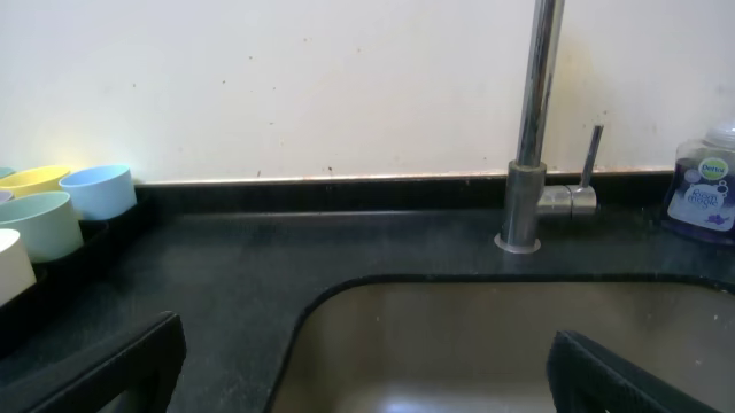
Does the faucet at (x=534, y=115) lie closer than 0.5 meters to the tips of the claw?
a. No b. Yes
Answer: b
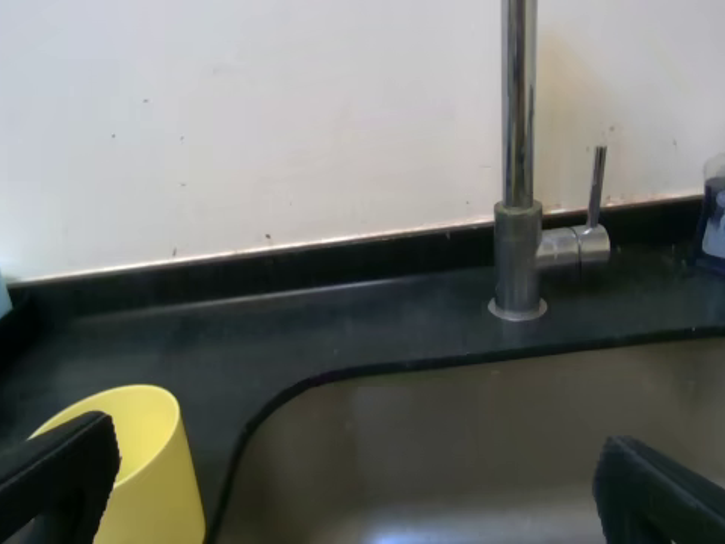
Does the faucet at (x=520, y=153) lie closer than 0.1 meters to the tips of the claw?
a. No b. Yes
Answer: a
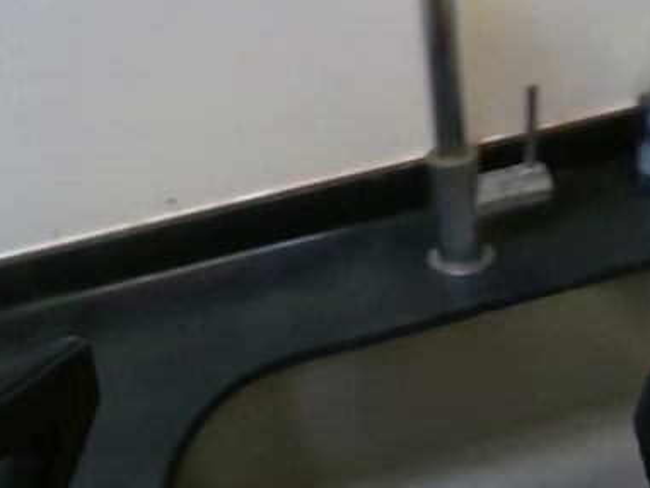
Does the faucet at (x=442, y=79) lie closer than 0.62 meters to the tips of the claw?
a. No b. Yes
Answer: b
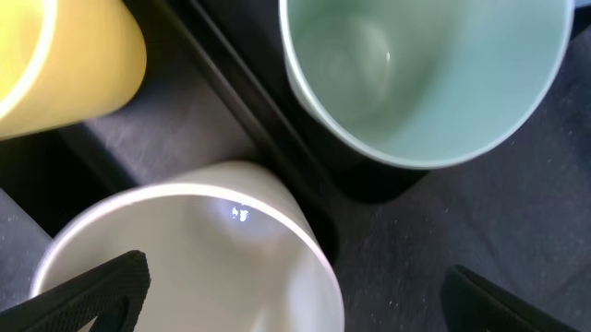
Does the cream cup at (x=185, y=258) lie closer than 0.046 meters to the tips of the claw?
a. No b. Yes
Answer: a
